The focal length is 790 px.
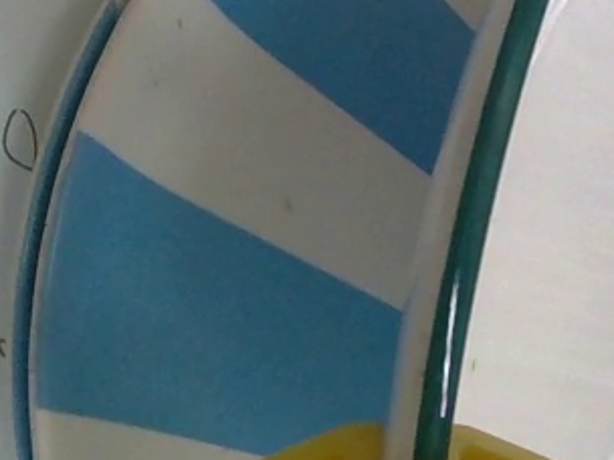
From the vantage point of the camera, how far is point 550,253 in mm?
160

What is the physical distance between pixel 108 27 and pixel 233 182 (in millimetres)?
34

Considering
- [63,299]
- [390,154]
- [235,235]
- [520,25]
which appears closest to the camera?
[520,25]

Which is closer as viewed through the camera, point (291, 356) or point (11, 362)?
point (11, 362)

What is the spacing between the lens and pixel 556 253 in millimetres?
162

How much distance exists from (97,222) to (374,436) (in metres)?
0.051

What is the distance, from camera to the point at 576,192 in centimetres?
16.1

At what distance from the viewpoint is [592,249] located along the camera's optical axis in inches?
6.74

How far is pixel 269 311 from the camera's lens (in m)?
0.143

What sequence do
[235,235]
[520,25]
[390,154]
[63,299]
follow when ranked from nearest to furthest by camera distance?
[520,25] → [63,299] → [235,235] → [390,154]

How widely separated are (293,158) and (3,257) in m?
0.050

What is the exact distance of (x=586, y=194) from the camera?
0.164 metres

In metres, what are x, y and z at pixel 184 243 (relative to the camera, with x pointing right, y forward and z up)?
(-0.019, 0.128, -0.002)

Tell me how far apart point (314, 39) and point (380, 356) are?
6.7cm

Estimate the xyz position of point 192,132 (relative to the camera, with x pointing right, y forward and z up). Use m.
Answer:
(-0.018, 0.125, 0.015)

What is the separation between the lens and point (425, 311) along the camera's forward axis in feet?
0.227

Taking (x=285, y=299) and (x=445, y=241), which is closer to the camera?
(x=445, y=241)

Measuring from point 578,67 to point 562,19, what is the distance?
0.014 meters

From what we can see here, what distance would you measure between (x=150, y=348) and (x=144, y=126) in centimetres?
3.4

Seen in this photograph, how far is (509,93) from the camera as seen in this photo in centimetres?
6.9

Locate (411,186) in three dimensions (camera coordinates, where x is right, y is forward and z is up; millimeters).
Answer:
(22, 165, 9)

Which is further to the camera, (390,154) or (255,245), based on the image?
(390,154)

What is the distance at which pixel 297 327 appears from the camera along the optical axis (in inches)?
5.82
